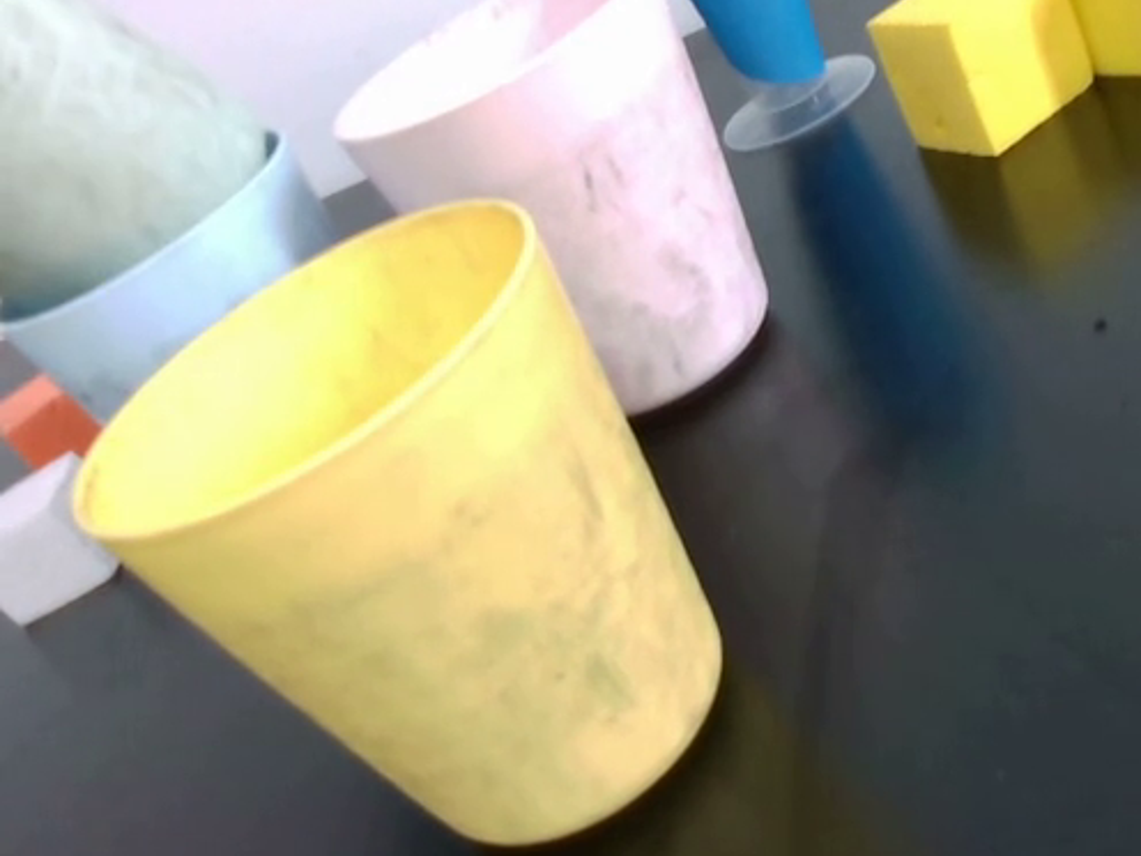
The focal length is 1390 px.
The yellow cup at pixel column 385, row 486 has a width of 2.6in.
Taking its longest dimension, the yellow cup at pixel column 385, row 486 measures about 4.2in.
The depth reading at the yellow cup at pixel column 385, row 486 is 7.1in.
